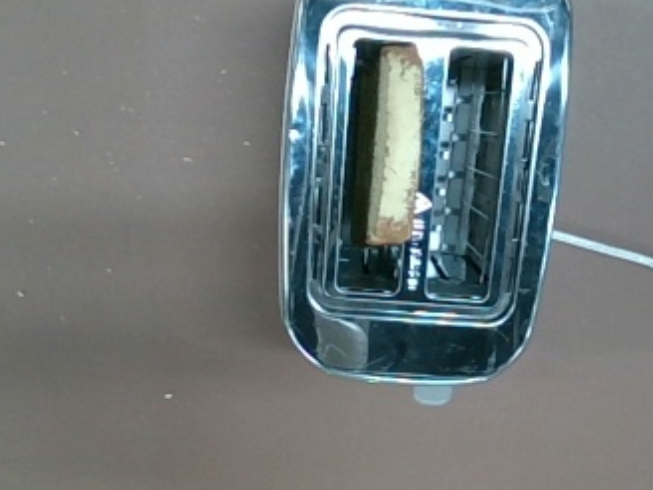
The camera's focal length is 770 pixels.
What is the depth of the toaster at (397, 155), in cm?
42.8
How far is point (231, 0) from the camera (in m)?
0.566
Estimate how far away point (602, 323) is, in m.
0.637
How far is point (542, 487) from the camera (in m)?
0.672
